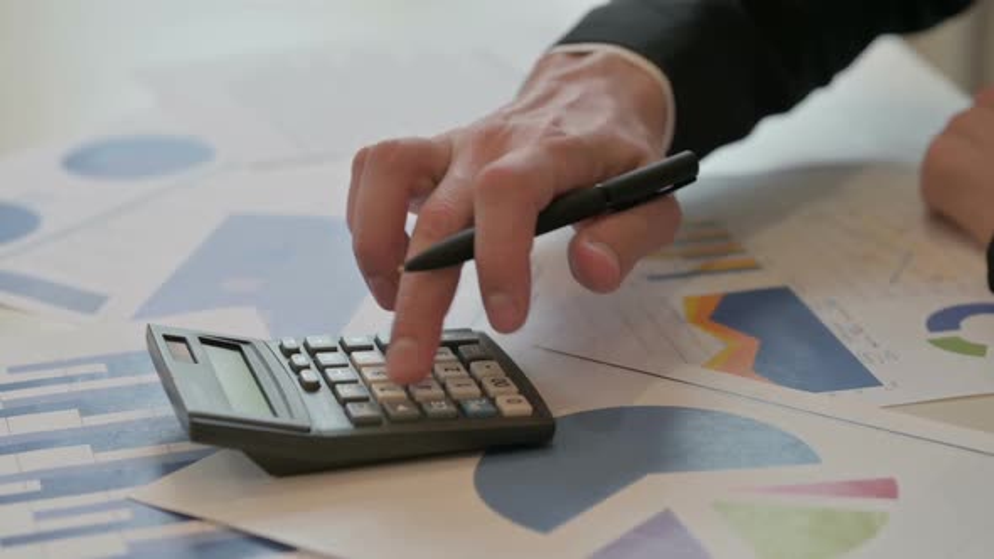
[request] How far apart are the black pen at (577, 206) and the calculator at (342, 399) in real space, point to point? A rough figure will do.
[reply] 12 centimetres
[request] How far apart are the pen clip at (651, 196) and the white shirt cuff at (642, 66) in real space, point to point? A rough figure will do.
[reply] 11 centimetres
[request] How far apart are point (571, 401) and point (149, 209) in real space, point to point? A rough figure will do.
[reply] 27 centimetres
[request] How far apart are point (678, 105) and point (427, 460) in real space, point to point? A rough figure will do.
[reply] 25 centimetres
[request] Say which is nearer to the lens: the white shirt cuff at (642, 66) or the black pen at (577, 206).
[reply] the black pen
